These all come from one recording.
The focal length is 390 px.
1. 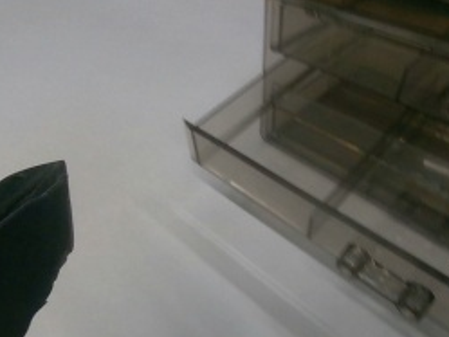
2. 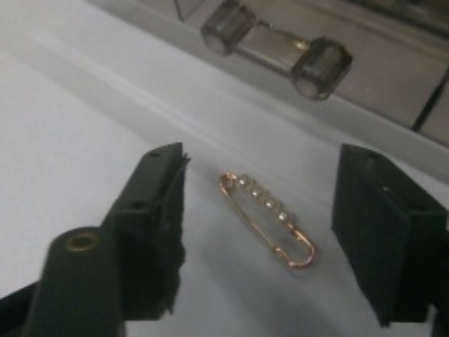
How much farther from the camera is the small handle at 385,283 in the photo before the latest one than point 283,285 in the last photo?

35 mm

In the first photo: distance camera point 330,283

202 mm

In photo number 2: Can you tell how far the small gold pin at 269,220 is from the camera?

122 mm

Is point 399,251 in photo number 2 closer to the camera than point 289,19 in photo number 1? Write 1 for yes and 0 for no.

1

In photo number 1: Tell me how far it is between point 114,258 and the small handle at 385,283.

138 mm

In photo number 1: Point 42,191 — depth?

74 mm

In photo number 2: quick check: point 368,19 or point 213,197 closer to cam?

point 368,19

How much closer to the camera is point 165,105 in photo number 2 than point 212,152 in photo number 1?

51 mm

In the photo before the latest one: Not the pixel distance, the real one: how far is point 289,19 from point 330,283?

140 mm

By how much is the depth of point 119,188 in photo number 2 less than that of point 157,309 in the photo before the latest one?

65 mm

